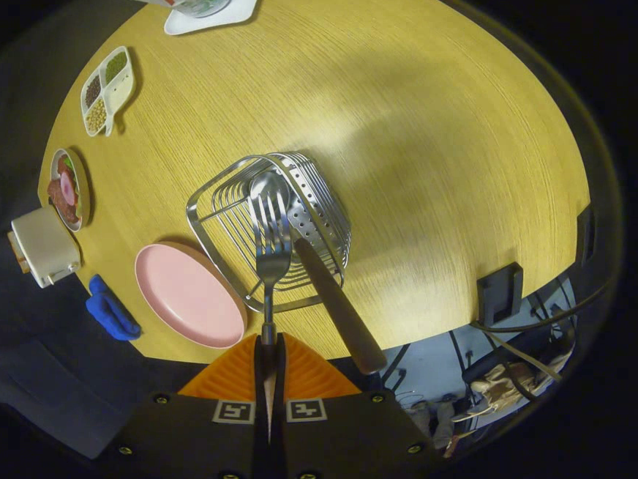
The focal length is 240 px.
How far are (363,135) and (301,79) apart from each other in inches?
3.34

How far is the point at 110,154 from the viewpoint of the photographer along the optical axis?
0.804 ft

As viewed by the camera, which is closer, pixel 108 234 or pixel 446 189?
pixel 446 189

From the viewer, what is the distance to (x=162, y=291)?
1.041 feet

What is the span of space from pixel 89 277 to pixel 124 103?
21.34 inches

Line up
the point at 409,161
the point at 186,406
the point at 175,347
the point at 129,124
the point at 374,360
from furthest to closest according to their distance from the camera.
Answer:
1. the point at 175,347
2. the point at 129,124
3. the point at 409,161
4. the point at 374,360
5. the point at 186,406

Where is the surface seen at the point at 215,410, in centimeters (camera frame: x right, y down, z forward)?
(-3.0, 6.6, 5.5)

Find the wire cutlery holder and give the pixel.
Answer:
[323, 210]

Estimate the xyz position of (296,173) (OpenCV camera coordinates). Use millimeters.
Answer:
(-17, -65, 197)

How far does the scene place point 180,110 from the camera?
205 mm

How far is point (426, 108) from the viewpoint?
16.7 centimetres

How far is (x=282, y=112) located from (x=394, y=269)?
7.98 inches

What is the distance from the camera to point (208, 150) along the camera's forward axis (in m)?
0.221

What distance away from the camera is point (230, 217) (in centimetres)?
24.5

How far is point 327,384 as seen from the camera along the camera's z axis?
86 mm

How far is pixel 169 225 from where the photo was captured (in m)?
0.272

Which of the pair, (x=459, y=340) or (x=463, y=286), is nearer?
(x=463, y=286)

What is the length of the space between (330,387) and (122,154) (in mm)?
393
